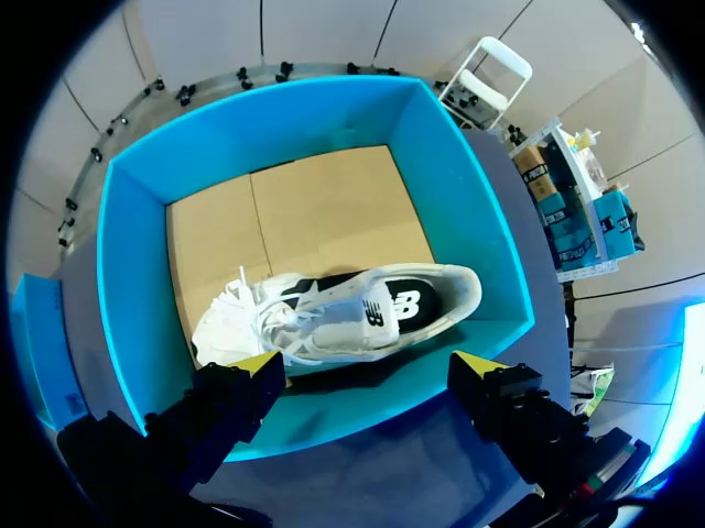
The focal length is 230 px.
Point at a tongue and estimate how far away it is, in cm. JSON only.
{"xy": [360, 321], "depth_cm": 17.9}
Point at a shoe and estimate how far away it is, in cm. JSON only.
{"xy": [334, 321], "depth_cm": 17.9}
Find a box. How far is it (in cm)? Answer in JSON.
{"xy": [253, 131], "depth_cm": 20.2}
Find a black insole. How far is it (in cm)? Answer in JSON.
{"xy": [416, 301], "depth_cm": 25.1}
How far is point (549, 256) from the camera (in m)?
0.40
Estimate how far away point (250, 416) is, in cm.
6.7
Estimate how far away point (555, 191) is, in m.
0.86
